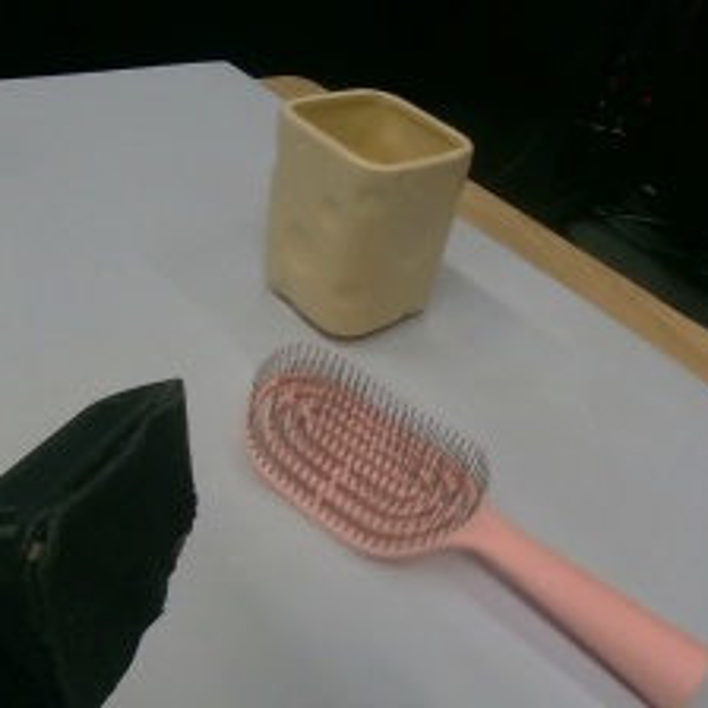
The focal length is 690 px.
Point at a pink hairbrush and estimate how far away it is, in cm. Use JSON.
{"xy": [421, 500], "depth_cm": 30.5}
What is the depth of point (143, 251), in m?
0.419
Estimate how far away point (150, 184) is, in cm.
47.7
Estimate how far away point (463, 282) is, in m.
0.474
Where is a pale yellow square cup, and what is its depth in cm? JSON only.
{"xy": [365, 207], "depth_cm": 33.4}
